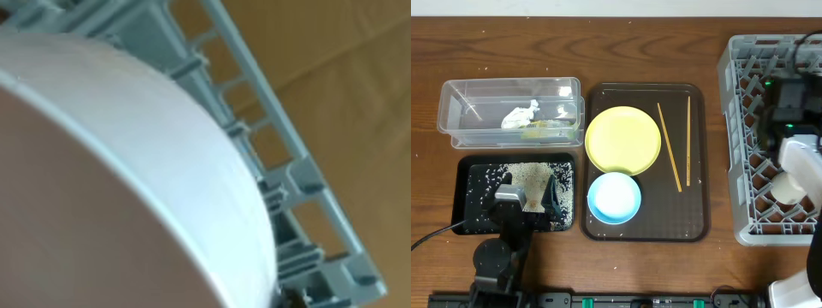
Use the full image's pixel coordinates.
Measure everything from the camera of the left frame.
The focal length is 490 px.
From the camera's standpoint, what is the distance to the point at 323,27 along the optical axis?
432mm

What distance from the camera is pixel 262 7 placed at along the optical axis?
1.464 feet

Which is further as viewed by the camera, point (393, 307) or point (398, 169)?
point (393, 307)

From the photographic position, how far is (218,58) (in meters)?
0.38

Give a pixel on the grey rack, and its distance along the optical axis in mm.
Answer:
(226, 54), 371 mm

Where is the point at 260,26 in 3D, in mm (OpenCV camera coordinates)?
(53, -120, 454)

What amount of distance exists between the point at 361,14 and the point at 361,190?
0.569ft

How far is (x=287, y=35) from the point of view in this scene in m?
0.45

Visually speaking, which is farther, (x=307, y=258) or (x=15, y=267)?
(x=307, y=258)

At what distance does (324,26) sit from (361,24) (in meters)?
0.03

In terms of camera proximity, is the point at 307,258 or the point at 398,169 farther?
the point at 398,169

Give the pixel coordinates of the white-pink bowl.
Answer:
(3, 218)

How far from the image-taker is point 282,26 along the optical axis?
446mm

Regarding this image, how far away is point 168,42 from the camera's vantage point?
14.66 inches

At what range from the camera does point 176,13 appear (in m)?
0.37

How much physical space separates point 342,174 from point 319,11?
162 mm

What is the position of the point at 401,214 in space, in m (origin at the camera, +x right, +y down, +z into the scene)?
(0.198, 0.061, 0.472)

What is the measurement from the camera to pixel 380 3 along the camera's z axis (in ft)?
1.33

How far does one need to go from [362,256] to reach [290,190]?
3.34 inches
